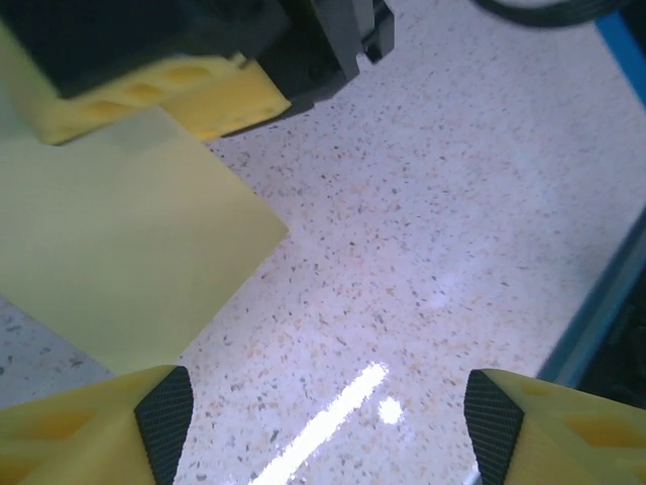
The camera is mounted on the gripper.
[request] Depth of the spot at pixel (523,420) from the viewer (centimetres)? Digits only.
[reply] 6.7
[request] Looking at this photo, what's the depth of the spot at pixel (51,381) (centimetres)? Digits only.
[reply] 14.8
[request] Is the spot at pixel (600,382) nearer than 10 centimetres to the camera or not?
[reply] no
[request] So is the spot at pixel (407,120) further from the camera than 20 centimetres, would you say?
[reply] yes
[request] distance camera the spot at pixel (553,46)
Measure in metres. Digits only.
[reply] 0.358
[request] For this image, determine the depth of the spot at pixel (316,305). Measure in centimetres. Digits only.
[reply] 20.1
